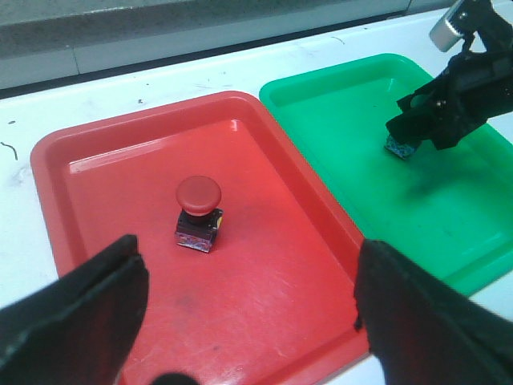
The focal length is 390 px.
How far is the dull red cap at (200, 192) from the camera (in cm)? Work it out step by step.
Physical span ≈ 3.6 cm
Opposite edges: (182, 207), (215, 181)
Apparent span = √((215 - 182)² + (207 - 181)²) = 42 px
Depth = focal length × physical span / apparent span = 390 × 3.6 / 42 = 33.4 cm
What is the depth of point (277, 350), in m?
0.328
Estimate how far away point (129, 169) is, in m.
0.431
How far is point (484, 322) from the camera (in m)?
0.071
